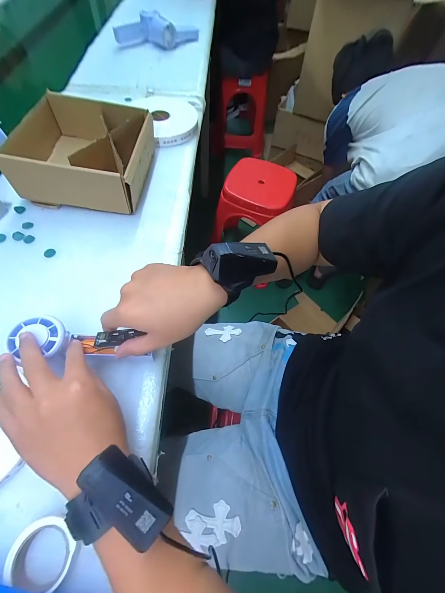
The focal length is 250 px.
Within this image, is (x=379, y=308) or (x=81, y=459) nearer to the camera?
(x=81, y=459)

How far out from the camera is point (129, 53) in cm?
74.8

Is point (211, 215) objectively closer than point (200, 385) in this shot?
No

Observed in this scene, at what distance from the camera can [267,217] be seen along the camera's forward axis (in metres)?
0.971

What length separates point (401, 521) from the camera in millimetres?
167

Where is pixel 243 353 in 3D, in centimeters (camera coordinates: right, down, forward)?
(4.1, 11.5, 49.6)

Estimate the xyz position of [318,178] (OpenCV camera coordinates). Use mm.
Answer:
(487, -593, 1316)

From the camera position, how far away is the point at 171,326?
0.249 meters

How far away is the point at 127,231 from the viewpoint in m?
0.426

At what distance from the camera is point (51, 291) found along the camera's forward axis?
374 mm

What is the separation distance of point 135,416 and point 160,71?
0.867 meters

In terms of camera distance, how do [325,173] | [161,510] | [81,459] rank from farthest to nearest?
[325,173], [81,459], [161,510]

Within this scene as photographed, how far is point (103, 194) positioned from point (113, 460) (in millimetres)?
374

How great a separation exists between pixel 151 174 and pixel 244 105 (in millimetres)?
1519

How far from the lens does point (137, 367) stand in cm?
31.2

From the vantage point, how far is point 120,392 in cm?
30.1

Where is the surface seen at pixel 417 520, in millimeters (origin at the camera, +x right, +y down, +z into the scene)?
(127, 147, 157)

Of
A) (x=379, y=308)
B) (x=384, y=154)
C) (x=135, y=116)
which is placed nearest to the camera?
(x=379, y=308)

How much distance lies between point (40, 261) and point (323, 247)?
0.418 meters

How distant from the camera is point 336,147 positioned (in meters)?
0.968

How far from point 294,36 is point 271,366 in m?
2.446

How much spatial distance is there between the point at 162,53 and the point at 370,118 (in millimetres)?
629

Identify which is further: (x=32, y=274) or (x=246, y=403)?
(x=246, y=403)
